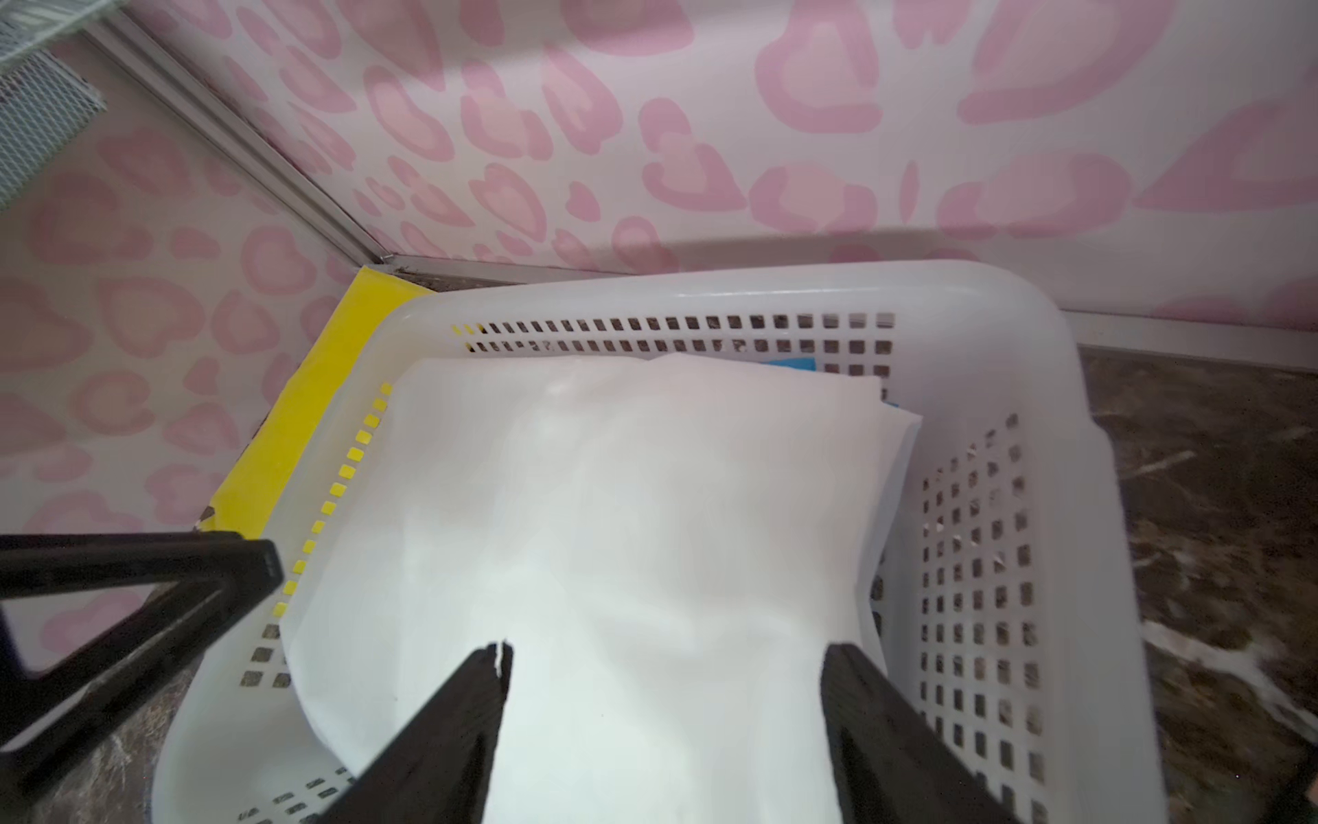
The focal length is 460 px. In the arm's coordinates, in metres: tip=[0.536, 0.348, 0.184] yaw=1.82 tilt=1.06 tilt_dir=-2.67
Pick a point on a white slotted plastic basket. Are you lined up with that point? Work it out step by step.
White slotted plastic basket: pixel (1004, 588)
Going straight down, the gripper lands at: (736, 693)
Error right in the image: about 0.089 m
Error up in the image: about 0.028 m
Image right, in the arm's axes = (cos(yaw), sin(yaw)) = (cos(1.82), sin(1.82)) = (-0.247, 0.969)
Image up, in the arm's axes = (-sin(yaw), cos(yaw)) = (-0.969, -0.247)
Move = error right * image right + error up * image up = 0.089 * (-0.247, 0.969) + 0.028 * (-0.969, -0.247) = (-0.049, 0.079) m
New position = tip + move = (0.536, 0.348) + (-0.049, 0.079) = (0.487, 0.427) m
Distance to move = sqrt((-0.049)^2 + 0.079^2) = 0.093 m
Lined up (within 0.02 m)? 0.093 >= 0.02, so no
